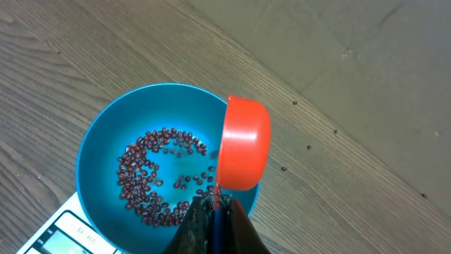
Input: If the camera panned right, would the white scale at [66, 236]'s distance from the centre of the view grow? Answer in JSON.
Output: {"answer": "yes"}
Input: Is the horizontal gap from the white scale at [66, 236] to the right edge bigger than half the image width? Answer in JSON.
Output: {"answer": "yes"}
